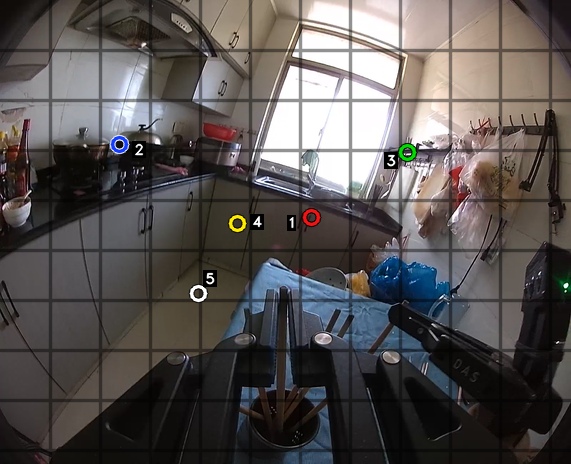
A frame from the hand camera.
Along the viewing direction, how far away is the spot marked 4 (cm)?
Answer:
165
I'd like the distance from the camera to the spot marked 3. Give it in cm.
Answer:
136
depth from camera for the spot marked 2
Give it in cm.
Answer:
82
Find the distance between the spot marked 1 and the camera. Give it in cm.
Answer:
155
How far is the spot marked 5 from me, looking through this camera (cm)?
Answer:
143
